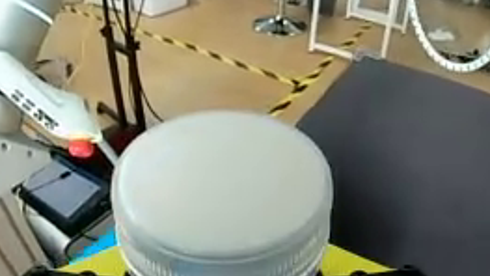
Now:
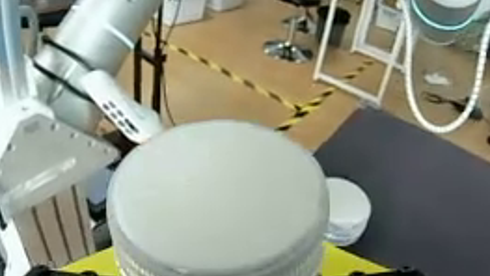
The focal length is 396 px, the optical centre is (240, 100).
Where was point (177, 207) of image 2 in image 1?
moved
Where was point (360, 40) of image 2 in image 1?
[354, 4]
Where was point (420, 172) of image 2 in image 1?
[446, 132]
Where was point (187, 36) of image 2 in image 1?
[171, 24]
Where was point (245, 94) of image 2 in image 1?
[238, 75]
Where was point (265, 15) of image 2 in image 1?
out of view
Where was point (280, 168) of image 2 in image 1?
moved
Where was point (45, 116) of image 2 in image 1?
out of view
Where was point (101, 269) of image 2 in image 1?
on the gripper
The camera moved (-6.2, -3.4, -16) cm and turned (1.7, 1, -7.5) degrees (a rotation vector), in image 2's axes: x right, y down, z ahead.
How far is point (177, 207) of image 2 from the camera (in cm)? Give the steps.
In image 1: it moved, so can't triangulate
Depth ≈ 7.6 cm
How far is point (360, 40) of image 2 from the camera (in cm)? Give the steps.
In image 1: (354, 4)
Lens distortion: too large to triangulate
Depth ≈ 292.3 cm
